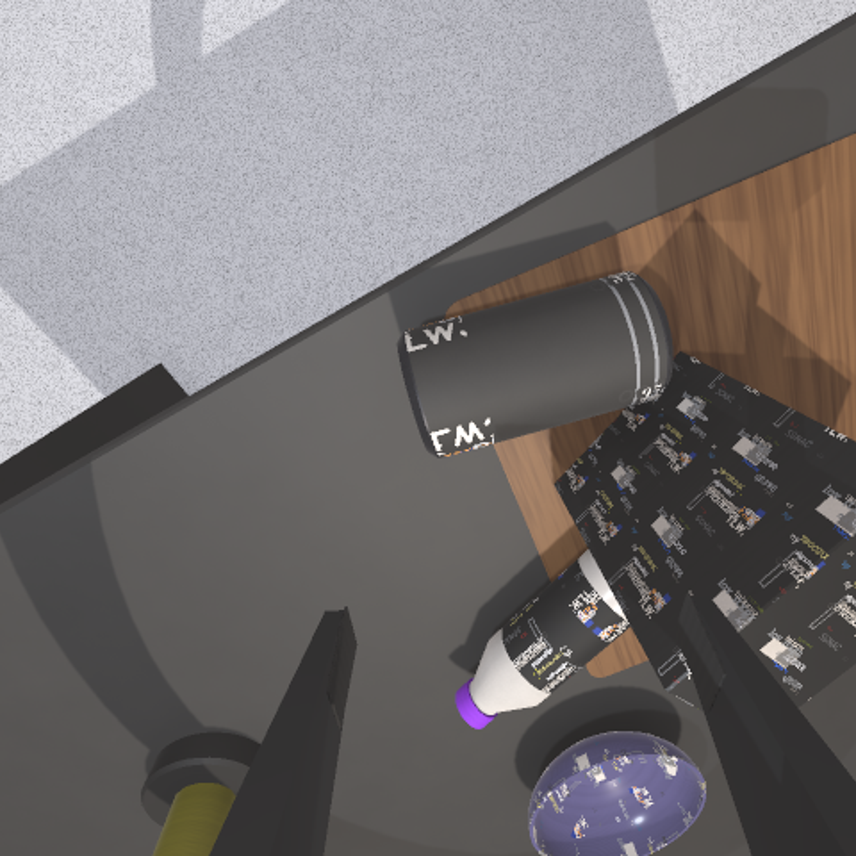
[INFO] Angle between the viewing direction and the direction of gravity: 24 degrees
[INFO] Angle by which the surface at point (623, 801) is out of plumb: 56 degrees
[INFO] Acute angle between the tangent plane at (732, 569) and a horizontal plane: 90 degrees
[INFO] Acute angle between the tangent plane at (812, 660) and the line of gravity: 90 degrees
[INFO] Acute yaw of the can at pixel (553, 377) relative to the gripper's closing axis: 12 degrees
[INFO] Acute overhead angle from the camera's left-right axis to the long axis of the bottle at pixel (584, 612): 49 degrees
